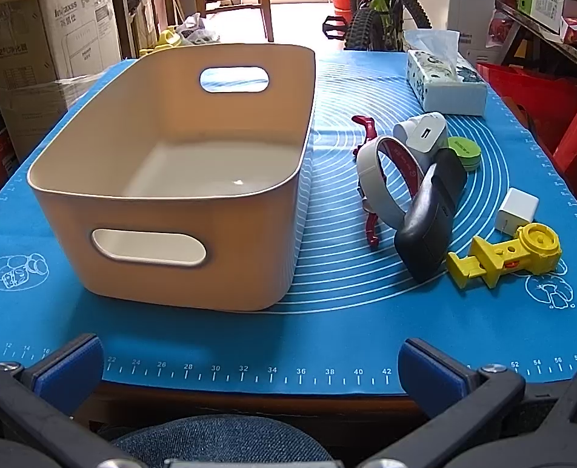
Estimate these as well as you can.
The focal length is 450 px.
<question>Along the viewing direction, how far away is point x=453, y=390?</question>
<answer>Approximately 106 mm.</answer>
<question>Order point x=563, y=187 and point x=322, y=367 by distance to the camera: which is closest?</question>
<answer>Point x=322, y=367.</answer>
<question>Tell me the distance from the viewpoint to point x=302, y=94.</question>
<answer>Approximately 506 mm.</answer>
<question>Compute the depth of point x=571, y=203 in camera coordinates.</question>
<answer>Approximately 445 mm.</answer>
